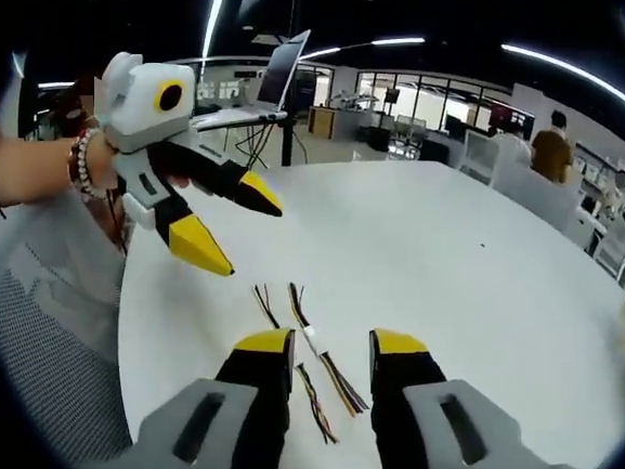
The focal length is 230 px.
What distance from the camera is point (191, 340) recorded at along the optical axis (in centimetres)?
18.8

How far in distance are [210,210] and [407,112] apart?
601.8 centimetres

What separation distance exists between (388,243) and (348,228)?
7.3 centimetres

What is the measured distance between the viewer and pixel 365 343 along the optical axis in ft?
0.674

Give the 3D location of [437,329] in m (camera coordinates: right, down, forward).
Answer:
(0.140, 0.110, 0.217)

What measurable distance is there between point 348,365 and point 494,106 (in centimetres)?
348.7

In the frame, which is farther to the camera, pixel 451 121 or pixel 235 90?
pixel 235 90

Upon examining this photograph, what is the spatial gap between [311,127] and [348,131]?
2.803ft

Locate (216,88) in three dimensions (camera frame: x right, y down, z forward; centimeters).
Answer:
(-254.7, -372.5, 463.5)

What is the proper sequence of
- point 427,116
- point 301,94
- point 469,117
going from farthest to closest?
point 301,94
point 427,116
point 469,117

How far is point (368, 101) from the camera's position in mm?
4735

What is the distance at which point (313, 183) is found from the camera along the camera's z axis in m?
0.542

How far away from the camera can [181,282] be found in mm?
249

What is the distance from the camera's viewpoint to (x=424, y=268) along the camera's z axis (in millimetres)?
308

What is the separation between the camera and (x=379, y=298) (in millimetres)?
257

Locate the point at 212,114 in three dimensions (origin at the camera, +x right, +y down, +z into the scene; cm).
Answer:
(-33.9, -39.8, 63.8)

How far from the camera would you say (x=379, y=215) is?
43.6 centimetres

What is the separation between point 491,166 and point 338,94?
4486 millimetres

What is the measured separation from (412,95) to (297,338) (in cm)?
629.7

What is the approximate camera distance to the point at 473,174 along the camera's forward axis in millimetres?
1792

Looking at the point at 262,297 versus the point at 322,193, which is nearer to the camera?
the point at 262,297

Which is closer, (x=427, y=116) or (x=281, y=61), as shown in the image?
(x=281, y=61)

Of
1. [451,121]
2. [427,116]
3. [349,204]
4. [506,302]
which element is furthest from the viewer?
[427,116]
